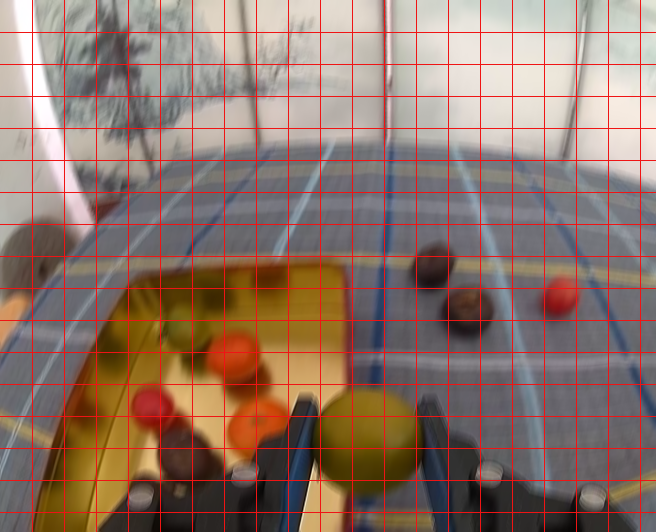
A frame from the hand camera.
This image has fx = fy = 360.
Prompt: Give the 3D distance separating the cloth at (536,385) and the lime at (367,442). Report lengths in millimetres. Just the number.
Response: 173

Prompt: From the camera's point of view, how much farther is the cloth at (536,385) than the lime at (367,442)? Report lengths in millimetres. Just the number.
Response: 110

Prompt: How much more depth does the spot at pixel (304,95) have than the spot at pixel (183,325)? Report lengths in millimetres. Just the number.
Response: 728

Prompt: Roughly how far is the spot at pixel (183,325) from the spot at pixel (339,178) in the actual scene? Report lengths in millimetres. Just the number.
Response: 309

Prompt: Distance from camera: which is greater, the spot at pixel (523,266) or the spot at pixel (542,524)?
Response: spot at pixel (523,266)

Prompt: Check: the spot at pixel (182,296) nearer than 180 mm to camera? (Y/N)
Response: N.

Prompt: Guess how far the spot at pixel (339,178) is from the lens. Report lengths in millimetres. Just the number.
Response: 472

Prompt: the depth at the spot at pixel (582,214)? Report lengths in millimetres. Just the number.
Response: 373

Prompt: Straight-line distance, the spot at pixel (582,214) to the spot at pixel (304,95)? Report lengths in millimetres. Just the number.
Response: 835

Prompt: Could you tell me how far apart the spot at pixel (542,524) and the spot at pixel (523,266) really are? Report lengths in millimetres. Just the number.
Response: 290

